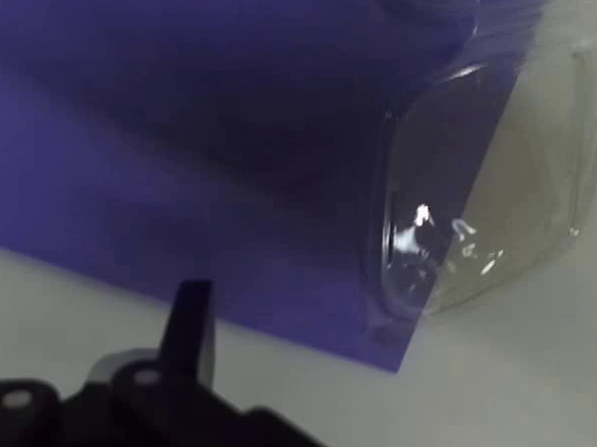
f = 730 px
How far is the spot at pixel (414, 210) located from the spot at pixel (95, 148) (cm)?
~17 centimetres
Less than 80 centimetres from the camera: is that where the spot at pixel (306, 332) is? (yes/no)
Yes
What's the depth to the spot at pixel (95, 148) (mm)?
~289 millimetres
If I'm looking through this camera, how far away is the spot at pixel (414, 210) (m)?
~0.39 metres
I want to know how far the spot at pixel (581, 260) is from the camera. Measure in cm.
~47 centimetres
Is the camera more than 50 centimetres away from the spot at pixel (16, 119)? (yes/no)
No
